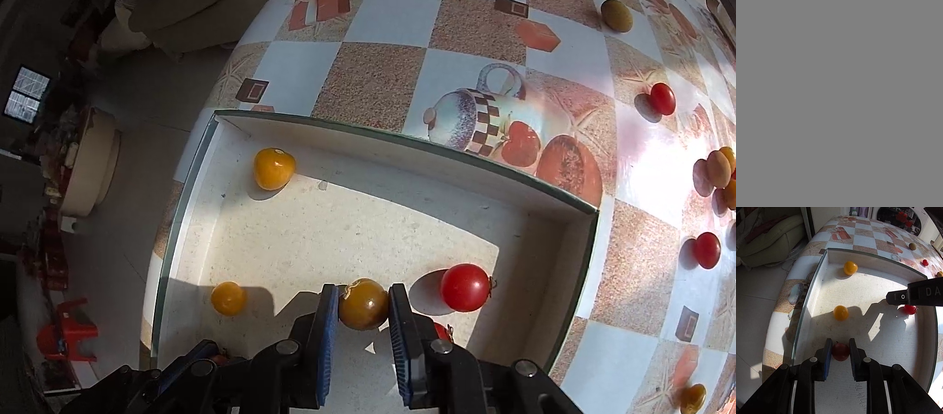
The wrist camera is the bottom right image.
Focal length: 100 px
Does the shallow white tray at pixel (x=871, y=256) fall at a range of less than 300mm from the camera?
yes
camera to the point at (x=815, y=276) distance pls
approx. 13.1cm
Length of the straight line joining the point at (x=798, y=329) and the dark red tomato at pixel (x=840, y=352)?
approx. 5.6cm
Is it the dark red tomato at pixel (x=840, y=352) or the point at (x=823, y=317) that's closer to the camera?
the dark red tomato at pixel (x=840, y=352)
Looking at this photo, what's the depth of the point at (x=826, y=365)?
approx. 7.2cm
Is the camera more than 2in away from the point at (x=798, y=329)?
yes
